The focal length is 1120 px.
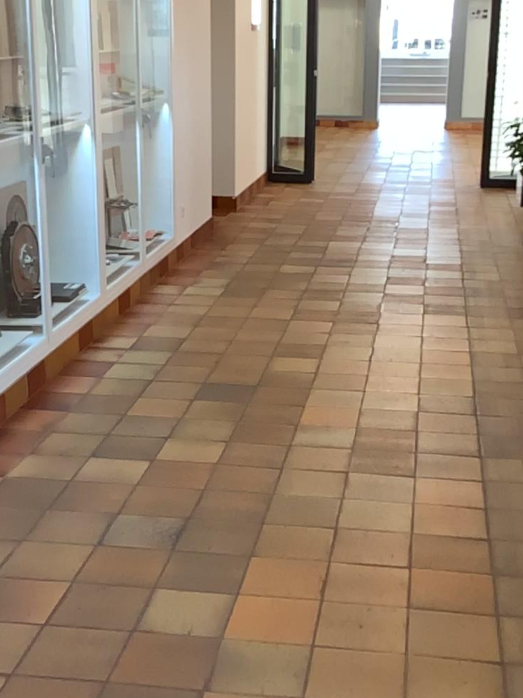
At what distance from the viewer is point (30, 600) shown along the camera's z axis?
3286mm

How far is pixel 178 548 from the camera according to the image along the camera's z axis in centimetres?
363

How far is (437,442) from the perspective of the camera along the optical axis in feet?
14.7

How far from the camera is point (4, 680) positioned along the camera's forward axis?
290 centimetres

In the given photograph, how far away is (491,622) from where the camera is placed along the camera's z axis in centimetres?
317

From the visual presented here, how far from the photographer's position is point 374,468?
4.25m

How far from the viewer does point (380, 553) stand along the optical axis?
3588mm

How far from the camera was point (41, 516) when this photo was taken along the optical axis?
3.84 m

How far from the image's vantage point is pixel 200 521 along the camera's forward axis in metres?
3.82
